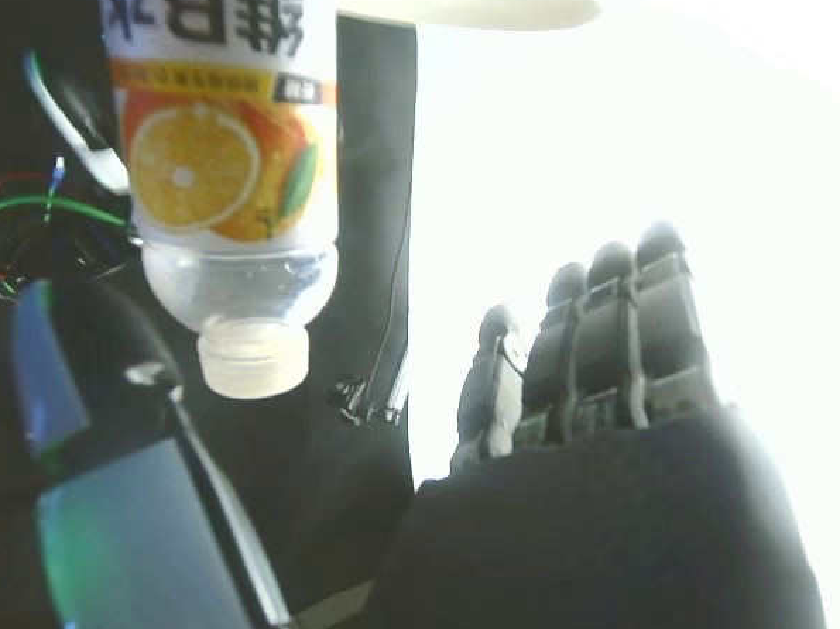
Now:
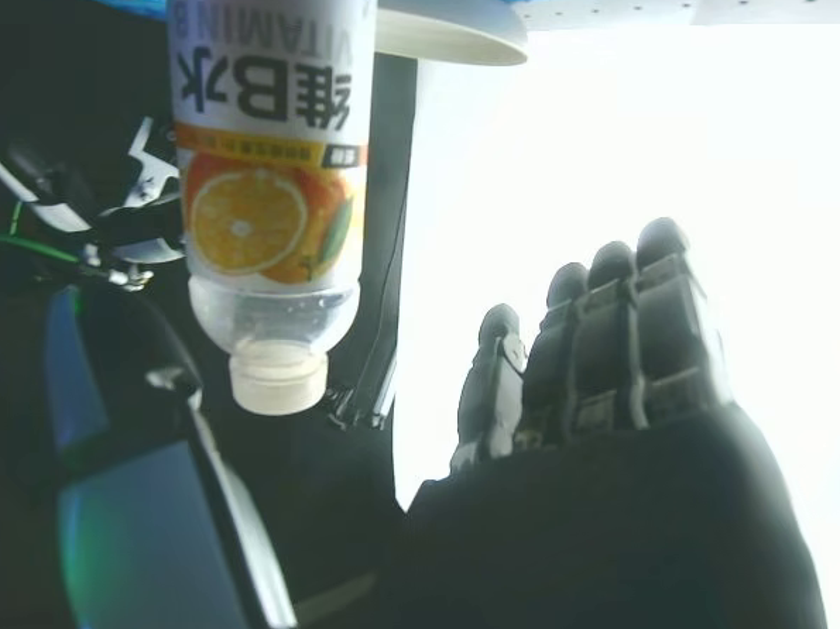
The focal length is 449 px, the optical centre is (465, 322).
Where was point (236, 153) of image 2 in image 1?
[170, 85]
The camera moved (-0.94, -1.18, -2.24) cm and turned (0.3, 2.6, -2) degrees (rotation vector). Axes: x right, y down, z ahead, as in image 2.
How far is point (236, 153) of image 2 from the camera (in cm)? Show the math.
Match in image 1: (170, 85)
Lens distortion: too large to triangulate
Depth ≈ 12.4 cm
